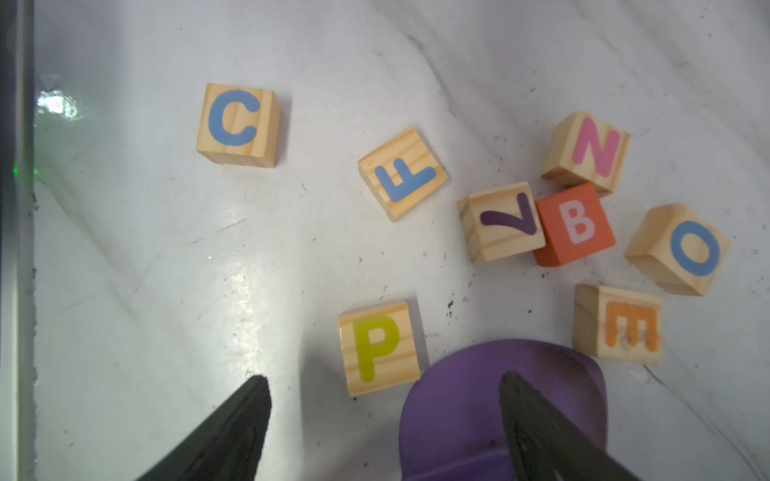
If a loop walks image rows from top to bottom, which of the smooth purple trowel blade or the block at x=242, y=112 does it hit last?
A. the smooth purple trowel blade
B. the block
Answer: A. the smooth purple trowel blade
If a robot used the block at x=242, y=112's position as its estimate of where the smooth purple trowel blade is, which way would that estimate be off in the image, right or left?
A. right
B. left
Answer: B. left
After an up-down flip of the picture, where would the block at x=242, y=112 sit relative to the smooth purple trowel blade: right or left?
A. right
B. left
Answer: B. left
